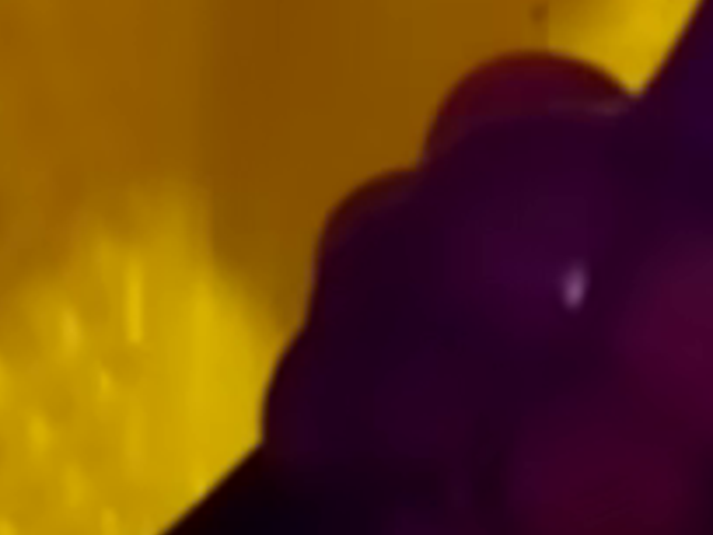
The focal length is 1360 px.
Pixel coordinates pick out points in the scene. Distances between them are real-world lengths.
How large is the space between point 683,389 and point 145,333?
7.61 inches

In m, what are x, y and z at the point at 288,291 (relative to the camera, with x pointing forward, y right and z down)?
(0.280, -0.014, 0.005)

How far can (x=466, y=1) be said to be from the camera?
25.9cm

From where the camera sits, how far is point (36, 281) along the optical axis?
232mm

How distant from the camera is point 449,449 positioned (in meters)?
0.100

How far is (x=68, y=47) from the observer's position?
0.228 meters

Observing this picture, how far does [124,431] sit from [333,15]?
0.093 m

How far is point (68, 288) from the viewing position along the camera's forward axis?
24.4 cm

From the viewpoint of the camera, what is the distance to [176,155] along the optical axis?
10.61 inches

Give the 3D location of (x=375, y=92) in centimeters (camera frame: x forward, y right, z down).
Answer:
(26.6, 0.4, -3.4)

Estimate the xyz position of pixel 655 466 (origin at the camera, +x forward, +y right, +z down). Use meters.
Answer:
(0.094, 0.021, 0.014)

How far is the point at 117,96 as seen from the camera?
24.9 centimetres

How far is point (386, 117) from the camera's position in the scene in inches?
10.52

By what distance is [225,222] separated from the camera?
278mm
